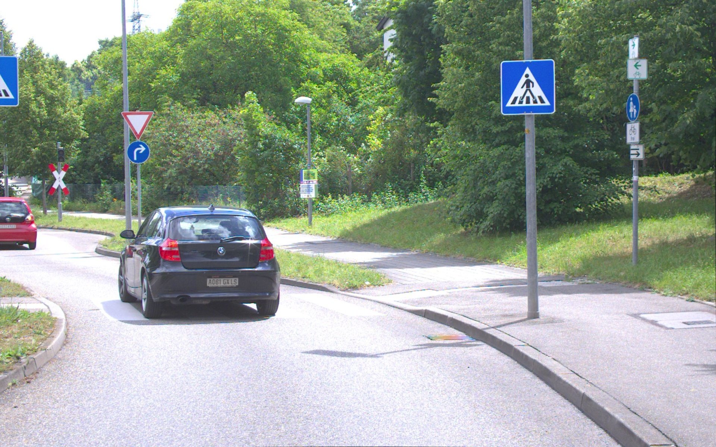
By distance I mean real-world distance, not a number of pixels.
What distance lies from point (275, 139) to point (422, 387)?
33682 mm

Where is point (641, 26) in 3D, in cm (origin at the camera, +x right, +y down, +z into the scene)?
(475, -319, 2126)

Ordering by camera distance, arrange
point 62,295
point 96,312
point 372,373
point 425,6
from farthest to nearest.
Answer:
1. point 425,6
2. point 62,295
3. point 96,312
4. point 372,373

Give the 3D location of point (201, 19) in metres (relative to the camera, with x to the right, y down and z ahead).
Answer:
(-7.44, -9.58, 61.64)

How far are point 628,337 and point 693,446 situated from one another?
17.4 ft

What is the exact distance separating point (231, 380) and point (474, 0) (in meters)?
18.3

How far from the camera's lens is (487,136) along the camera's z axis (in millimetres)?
27525

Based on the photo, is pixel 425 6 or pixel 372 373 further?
pixel 425 6

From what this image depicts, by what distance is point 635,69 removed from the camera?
810 inches

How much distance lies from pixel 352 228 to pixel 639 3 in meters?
16.3

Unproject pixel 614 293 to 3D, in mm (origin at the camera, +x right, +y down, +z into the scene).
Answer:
(3494, 1005, 17275)

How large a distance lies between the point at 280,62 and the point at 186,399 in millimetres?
50624

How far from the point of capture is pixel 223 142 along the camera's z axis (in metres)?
51.3

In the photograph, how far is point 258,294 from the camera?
15.4 meters

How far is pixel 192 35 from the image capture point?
61.4m

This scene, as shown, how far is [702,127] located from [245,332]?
27.8 feet

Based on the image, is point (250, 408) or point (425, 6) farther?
point (425, 6)

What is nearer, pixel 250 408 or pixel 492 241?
pixel 250 408

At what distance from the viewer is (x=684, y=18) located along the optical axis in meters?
19.4

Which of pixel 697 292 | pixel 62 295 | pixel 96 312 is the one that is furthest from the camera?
pixel 62 295

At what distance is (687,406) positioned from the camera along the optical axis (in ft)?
28.4

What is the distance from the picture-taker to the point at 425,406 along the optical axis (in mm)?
9446

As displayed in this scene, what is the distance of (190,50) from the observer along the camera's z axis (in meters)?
61.1
